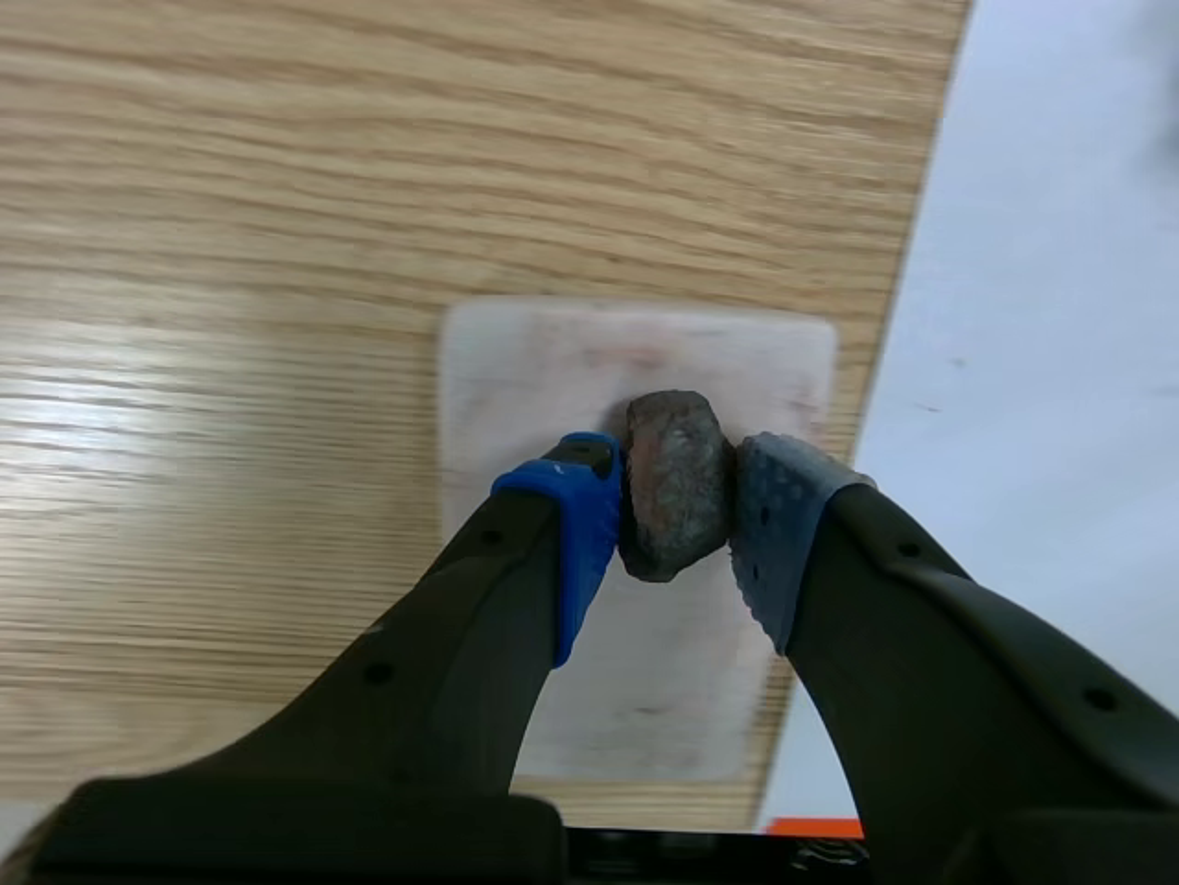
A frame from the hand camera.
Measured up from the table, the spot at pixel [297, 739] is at 66 millimetres.
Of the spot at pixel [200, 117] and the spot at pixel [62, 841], the spot at pixel [200, 117] is lower.
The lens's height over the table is 118 millimetres.
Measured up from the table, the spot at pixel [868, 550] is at 32 millimetres.
